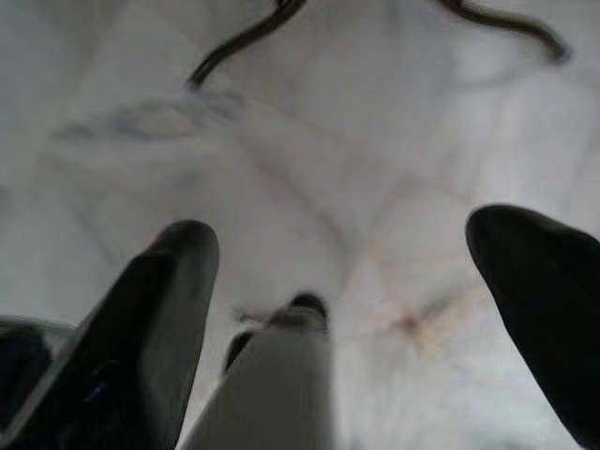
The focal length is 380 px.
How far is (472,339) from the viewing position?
58.3cm

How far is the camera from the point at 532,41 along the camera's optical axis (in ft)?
2.015

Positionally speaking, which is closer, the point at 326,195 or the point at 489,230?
the point at 489,230

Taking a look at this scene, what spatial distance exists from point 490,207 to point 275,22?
1.753 feet

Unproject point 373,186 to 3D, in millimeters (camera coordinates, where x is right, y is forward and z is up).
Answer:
(120, 618, 58)

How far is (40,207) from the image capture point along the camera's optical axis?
2.740ft

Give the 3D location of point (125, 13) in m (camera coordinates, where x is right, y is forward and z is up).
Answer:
(-0.394, 0.841, 0.467)

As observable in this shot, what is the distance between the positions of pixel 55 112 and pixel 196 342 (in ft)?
3.219

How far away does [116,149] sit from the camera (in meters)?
0.811

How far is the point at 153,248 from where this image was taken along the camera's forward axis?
79 mm

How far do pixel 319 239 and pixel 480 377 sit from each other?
0.328 m

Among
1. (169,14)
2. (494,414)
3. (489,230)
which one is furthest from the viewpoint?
(169,14)

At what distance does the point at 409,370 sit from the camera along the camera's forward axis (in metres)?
0.592

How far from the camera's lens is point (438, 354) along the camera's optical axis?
0.588 m

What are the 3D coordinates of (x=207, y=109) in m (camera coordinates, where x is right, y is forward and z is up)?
(-0.175, 0.709, 0.212)

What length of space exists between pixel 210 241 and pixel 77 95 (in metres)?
0.943

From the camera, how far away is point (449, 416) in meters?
0.579

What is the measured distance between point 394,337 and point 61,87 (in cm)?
89.3

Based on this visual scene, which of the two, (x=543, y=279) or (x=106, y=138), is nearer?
(x=543, y=279)

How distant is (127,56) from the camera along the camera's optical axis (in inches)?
32.62

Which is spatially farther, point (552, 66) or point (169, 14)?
point (169, 14)

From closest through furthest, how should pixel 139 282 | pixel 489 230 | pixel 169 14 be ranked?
pixel 139 282 < pixel 489 230 < pixel 169 14

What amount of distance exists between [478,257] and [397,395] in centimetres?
56.9
